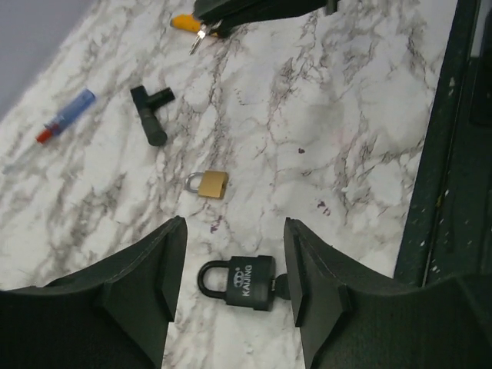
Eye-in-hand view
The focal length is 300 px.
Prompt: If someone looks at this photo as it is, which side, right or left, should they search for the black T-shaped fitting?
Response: Left

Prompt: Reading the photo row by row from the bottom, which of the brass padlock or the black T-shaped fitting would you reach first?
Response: The brass padlock

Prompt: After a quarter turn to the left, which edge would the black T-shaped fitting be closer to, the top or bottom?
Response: Bottom

